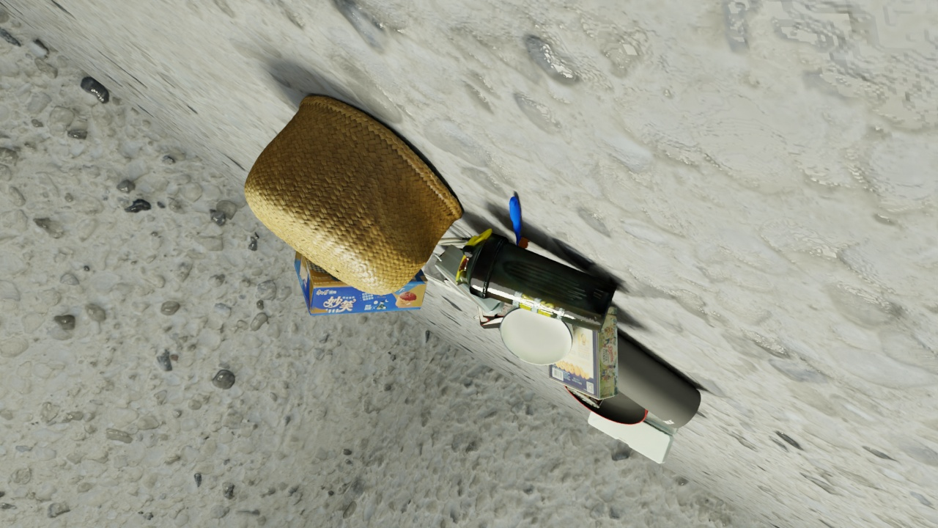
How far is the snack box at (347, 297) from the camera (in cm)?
121.2
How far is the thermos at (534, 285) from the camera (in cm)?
95.5
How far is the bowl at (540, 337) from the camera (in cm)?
108.4
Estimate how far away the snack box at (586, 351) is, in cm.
109.7
